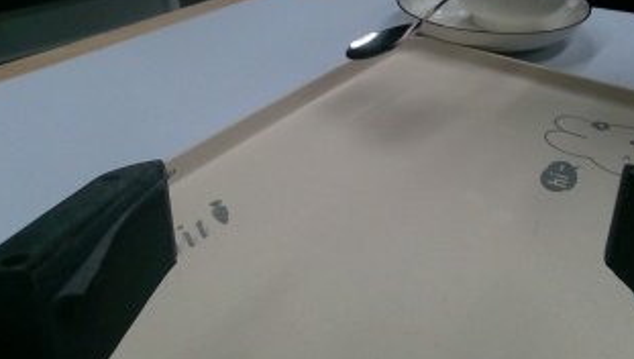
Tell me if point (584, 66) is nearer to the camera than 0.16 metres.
No
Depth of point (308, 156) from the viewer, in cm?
About 31.4 centimetres from the camera.
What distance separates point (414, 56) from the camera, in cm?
Approximately 42.3 centimetres.
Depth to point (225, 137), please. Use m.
Depth: 0.319 metres.
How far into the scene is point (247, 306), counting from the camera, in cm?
22.7 centimetres, roughly.
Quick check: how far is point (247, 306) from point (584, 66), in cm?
Looks like 37.6 centimetres.
